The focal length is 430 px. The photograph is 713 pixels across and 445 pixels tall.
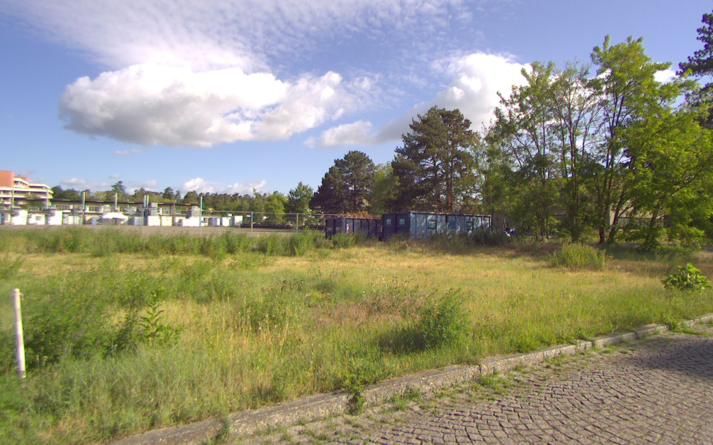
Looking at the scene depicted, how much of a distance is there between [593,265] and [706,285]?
479 centimetres

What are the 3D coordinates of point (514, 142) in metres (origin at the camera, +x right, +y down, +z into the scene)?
(8.42, -4.08, 22.51)

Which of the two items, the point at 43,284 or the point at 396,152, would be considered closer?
the point at 43,284

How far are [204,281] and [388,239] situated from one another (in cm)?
1243

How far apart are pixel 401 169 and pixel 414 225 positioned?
1572 inches

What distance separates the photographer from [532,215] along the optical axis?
24460 millimetres

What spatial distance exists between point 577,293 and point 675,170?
13946 mm

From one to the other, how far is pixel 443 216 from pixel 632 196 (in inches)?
356

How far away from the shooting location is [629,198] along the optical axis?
19.4 metres

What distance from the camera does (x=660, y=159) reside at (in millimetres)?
19543

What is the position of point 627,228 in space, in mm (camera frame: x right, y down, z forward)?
(12576, 272, 19656)

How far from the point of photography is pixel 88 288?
733cm

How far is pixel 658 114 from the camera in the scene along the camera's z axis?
18741 mm

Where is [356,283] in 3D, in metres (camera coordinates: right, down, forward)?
(-0.01, 1.21, 8.81)

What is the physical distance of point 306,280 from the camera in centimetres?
986

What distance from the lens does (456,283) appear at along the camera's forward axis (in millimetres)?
9855

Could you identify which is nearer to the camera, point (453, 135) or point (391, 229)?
point (391, 229)

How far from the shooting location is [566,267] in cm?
1337

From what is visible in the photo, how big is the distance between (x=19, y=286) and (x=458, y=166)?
62423 millimetres

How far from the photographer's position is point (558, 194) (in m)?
22.6

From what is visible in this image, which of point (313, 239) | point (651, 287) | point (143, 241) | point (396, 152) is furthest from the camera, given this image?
point (396, 152)

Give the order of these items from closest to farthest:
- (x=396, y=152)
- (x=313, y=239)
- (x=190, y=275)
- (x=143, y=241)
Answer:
(x=190, y=275)
(x=143, y=241)
(x=313, y=239)
(x=396, y=152)

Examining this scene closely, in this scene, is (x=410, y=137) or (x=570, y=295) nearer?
(x=570, y=295)
